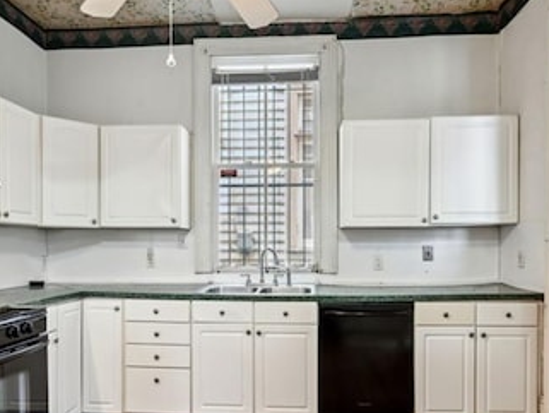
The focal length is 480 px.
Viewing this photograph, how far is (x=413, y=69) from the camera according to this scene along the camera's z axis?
3.72 meters

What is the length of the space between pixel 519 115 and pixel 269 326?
2189mm

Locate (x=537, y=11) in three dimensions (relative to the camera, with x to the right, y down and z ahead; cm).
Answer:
(162, -119, 308)

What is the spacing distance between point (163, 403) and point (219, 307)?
734 mm

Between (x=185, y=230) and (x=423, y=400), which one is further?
(x=185, y=230)

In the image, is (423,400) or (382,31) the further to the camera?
(382,31)

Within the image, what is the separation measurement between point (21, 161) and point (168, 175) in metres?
0.94

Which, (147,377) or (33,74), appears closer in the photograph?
(147,377)

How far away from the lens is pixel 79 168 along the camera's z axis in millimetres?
3454

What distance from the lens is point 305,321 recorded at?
120 inches

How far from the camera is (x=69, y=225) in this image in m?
3.41

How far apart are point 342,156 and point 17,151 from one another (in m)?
2.11

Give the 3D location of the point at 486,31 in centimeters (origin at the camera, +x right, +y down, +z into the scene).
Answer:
(156, -127, 367)

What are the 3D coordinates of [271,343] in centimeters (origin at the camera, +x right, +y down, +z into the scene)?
(-2, 88, 305)

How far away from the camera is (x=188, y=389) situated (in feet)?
10.1

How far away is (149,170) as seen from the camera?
11.5 ft

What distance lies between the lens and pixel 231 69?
387 cm

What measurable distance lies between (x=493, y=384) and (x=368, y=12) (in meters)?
2.68

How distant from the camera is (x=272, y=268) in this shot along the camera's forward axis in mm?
3696

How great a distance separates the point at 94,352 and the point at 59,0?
7.90ft

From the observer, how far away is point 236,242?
3777mm
